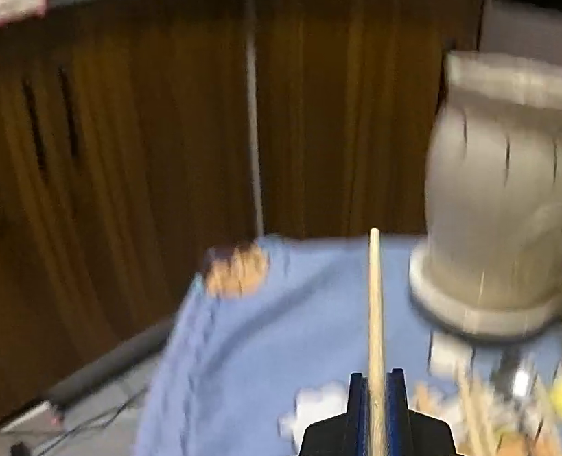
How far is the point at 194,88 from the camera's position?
75.7 centimetres

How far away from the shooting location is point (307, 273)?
0.929 ft

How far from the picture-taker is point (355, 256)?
30.0 centimetres

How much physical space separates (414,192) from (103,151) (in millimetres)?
518

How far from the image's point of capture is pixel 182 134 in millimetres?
774

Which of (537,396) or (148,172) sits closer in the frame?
(537,396)

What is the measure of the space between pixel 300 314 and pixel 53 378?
704 mm

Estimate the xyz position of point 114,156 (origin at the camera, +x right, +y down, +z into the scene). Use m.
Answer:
(-0.295, -0.130, 0.697)

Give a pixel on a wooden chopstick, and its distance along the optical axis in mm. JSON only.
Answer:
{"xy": [376, 304], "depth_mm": 144}

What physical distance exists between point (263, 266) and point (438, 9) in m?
0.419

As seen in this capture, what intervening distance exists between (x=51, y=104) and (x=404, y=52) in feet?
1.772

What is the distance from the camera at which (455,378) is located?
204mm

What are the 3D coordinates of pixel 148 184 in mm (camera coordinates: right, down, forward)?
(-248, -84, 760)

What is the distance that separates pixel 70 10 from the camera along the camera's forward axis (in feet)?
1.789

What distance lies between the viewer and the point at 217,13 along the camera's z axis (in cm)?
72.3

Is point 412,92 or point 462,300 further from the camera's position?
point 412,92

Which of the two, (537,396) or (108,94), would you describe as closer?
(537,396)

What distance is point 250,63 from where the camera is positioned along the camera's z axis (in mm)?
811
